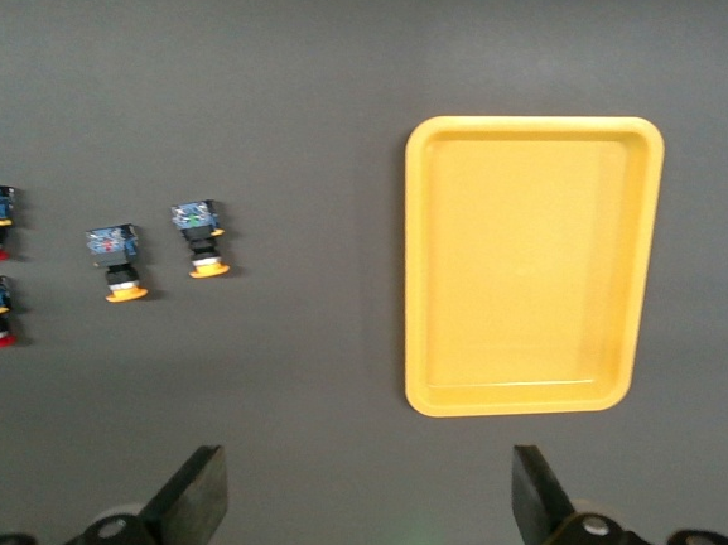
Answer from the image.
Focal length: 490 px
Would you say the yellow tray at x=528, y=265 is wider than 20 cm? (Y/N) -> Y
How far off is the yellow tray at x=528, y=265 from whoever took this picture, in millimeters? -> 551 mm
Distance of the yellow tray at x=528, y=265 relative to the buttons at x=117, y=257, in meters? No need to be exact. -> 0.44 m
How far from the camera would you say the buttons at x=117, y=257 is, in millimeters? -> 503 mm
